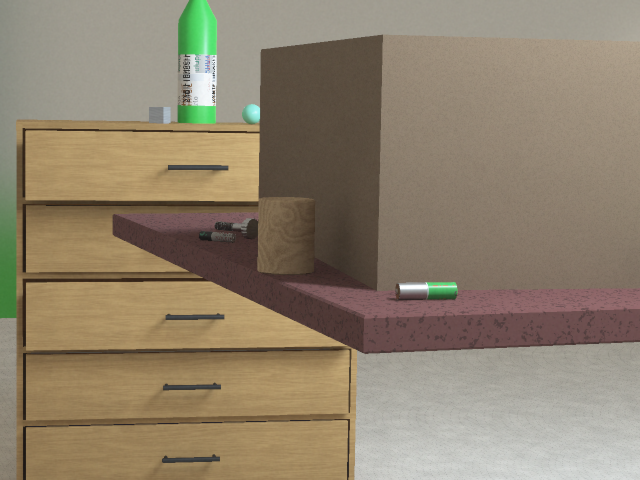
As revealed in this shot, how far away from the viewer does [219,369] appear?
3.401 m

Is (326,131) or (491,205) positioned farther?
(326,131)

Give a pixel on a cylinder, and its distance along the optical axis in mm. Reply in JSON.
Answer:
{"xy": [286, 235], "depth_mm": 1407}

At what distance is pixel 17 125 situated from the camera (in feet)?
10.749

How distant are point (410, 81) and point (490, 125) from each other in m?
0.082

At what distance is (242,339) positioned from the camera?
11.016 ft

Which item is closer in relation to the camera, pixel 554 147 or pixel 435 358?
pixel 554 147

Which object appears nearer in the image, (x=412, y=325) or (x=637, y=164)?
(x=412, y=325)

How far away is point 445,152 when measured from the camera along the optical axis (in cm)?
131.6

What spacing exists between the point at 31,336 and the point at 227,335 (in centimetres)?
42.5

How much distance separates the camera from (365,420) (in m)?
4.223

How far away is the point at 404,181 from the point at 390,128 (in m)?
0.047

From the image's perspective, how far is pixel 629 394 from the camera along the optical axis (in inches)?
183.46

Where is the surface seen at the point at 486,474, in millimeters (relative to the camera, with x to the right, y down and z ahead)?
(400, 564, 3653)

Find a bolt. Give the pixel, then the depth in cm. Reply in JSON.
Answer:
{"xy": [244, 229], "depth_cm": 173.0}

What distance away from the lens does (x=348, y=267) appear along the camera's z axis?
1420 millimetres

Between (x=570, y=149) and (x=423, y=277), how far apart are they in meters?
0.173

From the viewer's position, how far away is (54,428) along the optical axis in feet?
10.977

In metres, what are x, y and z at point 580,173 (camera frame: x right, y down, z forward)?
(0.230, -0.059, 1.344)
